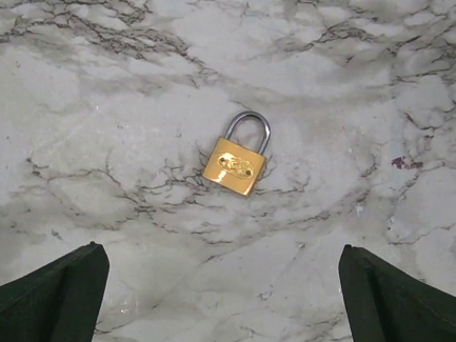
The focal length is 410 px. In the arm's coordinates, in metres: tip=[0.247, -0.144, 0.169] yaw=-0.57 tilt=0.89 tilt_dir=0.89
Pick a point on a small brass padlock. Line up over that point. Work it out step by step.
Small brass padlock: pixel (234, 166)
Where the gripper would land: (203, 231)
Offset right in the image ~ 0.021 m
Offset up in the image ~ 0.045 m
Image right, in the arm's axes = (cos(yaw), sin(yaw)) = (cos(-0.57), sin(-0.57)) = (0.842, -0.540)
Image up, in the arm's axes = (-sin(yaw), cos(yaw)) = (0.540, 0.842)
Move = offset right * image right + offset up * image up = 0.021 * (0.842, -0.540) + 0.045 * (0.540, 0.842) = (0.042, 0.027) m
New position = tip + move = (0.247, -0.144) + (0.042, 0.027) = (0.289, -0.117) m
Length of the move = sqrt(0.042**2 + 0.027**2) = 0.050 m
Lined up already (within 0.02 m)? 0.050 >= 0.02, so no
